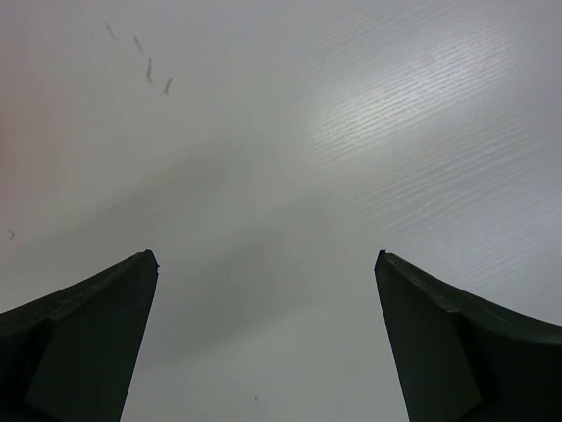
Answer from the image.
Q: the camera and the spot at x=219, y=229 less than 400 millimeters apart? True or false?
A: true
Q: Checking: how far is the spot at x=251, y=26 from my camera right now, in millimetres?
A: 276
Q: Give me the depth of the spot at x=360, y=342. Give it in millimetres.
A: 309
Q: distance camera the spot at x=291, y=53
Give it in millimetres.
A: 278
